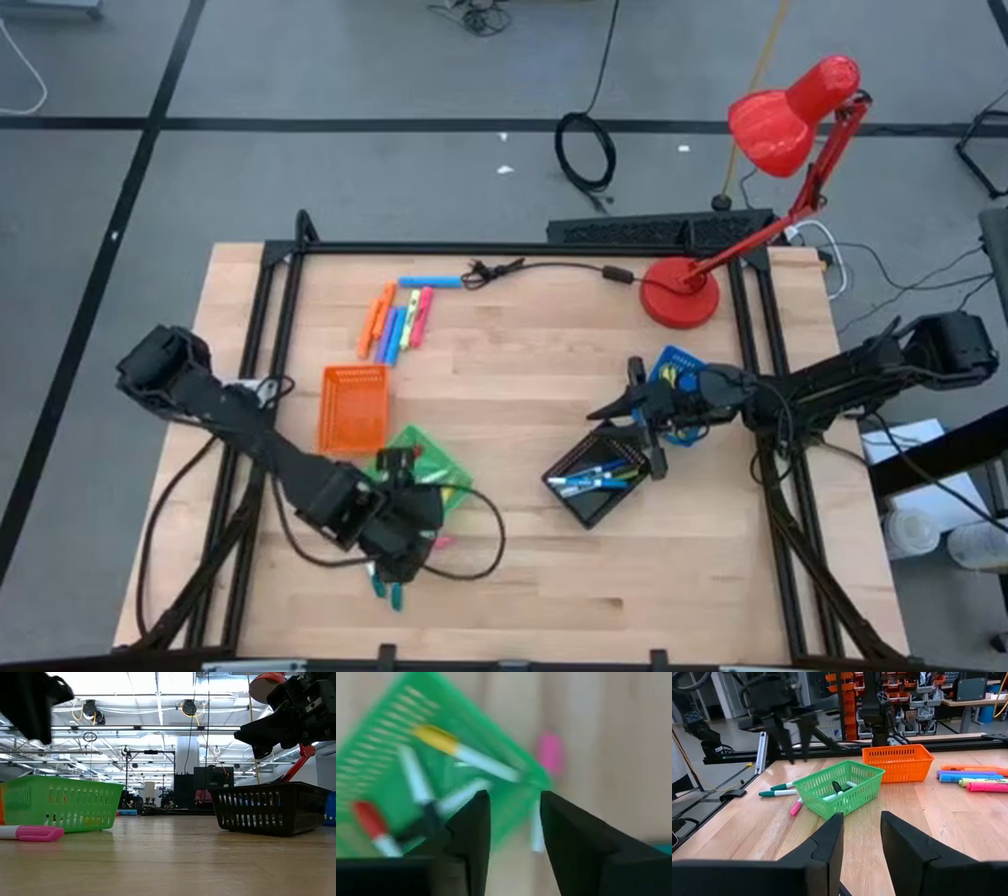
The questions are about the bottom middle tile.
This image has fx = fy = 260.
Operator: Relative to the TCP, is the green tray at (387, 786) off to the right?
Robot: no
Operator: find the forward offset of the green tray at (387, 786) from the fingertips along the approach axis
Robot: 3.6in
